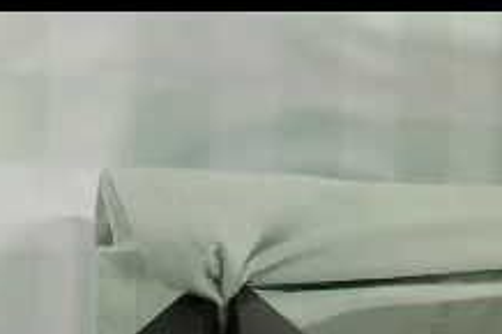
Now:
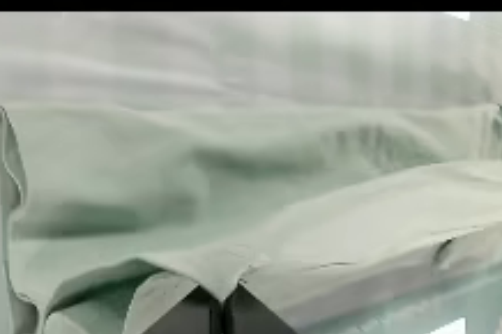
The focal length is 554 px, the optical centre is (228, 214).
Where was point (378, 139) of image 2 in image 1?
out of view
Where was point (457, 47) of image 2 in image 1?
out of view
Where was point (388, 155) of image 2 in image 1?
out of view
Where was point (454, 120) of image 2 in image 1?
out of view
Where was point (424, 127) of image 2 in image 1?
out of view
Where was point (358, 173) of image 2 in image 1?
out of view
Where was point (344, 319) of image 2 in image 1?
out of view
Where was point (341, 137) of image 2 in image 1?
out of view
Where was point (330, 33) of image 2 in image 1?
out of view
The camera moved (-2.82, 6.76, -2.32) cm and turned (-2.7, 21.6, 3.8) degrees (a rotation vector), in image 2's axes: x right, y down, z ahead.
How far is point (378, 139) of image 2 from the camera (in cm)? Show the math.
In image 1: out of view, so can't triangulate
Estimated depth: about 49.9 cm
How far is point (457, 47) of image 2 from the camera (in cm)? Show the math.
In image 1: out of view, so can't triangulate
Estimated depth: about 61.5 cm
